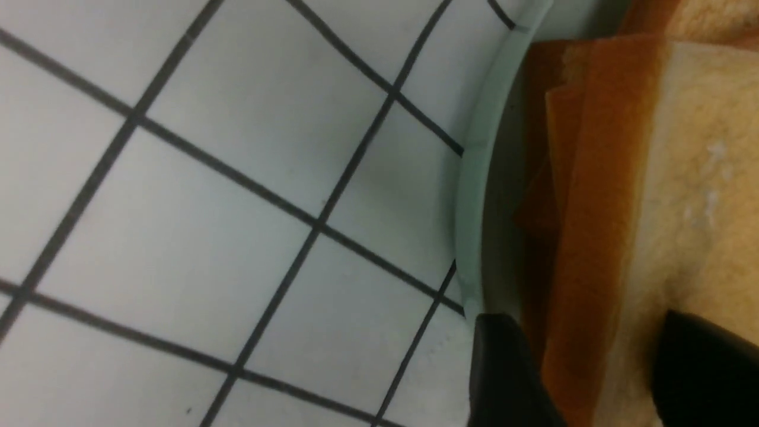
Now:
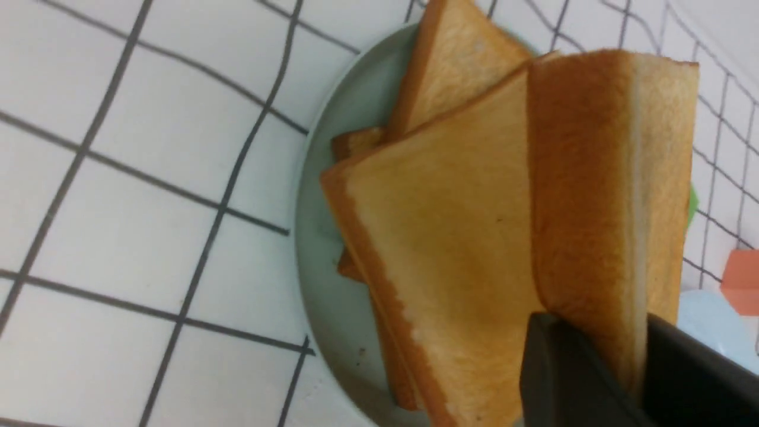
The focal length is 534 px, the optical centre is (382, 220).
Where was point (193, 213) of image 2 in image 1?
[356, 89]
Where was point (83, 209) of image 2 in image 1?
[237, 45]
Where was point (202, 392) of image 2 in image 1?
[322, 322]
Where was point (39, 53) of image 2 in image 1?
out of view
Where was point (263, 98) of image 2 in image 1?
out of view
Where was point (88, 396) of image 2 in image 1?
[193, 298]
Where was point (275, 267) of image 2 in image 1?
[433, 186]
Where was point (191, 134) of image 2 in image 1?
out of view
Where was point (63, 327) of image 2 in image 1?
[181, 200]
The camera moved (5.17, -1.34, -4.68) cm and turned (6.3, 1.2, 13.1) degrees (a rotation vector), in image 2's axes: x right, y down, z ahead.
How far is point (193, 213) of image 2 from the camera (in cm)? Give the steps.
In image 1: (356, 89)
Lens distortion: small
Corrected for the turn = (356, 89) rotated by (-6.3, -1.2, -13.1) degrees = (324, 160)
Shift in x = 324 - 193 = 131 px
Pixels from centre = 324 - 382 = -58 px
Depth = (focal length * move right - pixels from centre * move ahead) / shift = (534 * 5.17 - (-58) * (-4.68)) / 131 = (2760.78 - 271.44) / 131 = 2489.34 / 131 = 19.0 cm
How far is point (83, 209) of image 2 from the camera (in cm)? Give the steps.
In image 1: (237, 45)
Lens distortion: small
Corrected for the turn = (237, 45) rotated by (-6.3, -1.2, -13.1) degrees = (200, 144)
Shift in x = 200 - 83 = 117 px
Pixels from centre = 200 - 382 = -182 px
Depth = (focal length * move right - pixels from centre * move ahead) / shift = (534 * 5.17 - (-182) * (-4.68)) / 117 = (2760.78 - 851.76) / 117 = 1909.02 / 117 = 16.3 cm
